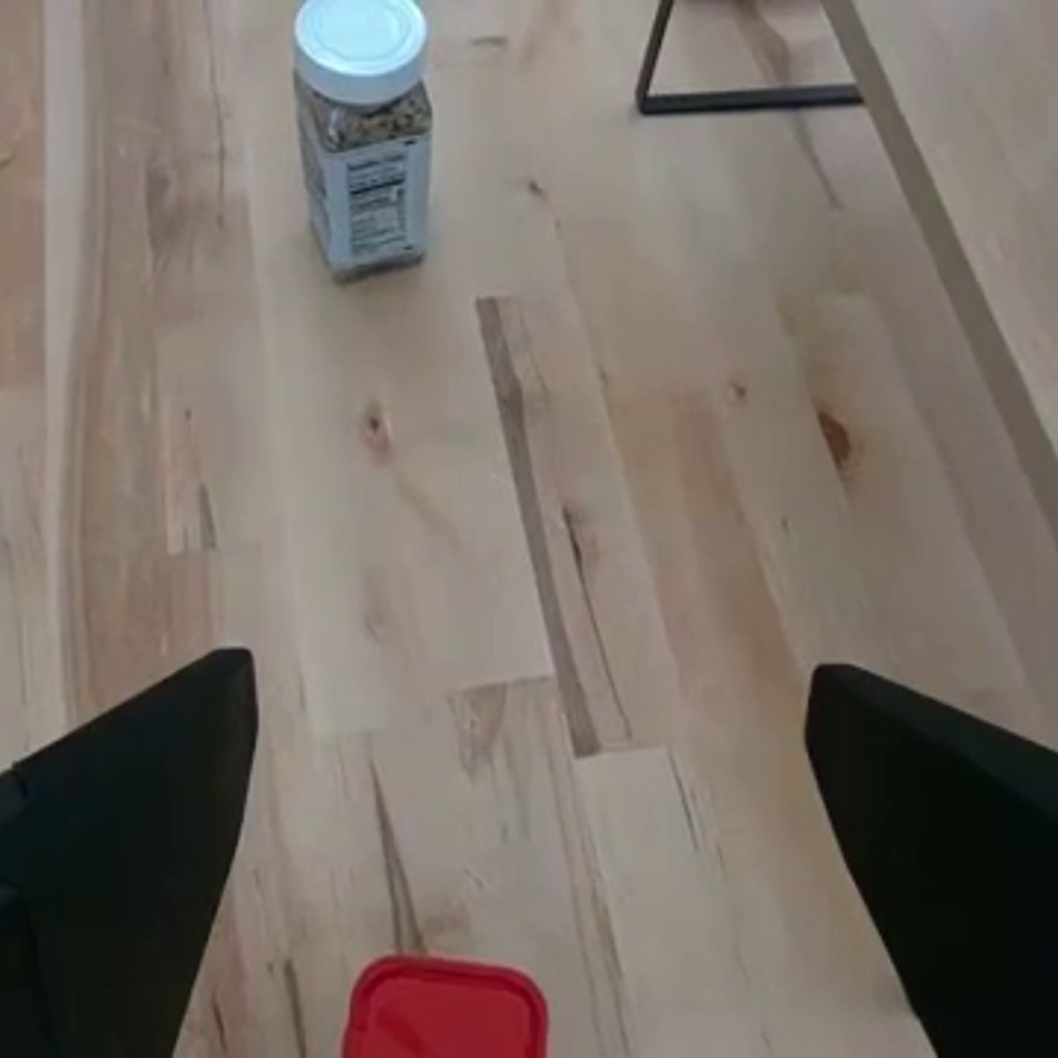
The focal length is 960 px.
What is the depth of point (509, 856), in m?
0.319
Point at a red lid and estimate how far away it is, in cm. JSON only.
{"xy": [439, 1009], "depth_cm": 22.5}
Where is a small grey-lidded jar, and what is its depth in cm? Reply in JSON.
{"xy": [362, 98], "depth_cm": 32.0}
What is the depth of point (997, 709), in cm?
34.9
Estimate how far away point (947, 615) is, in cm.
36.3
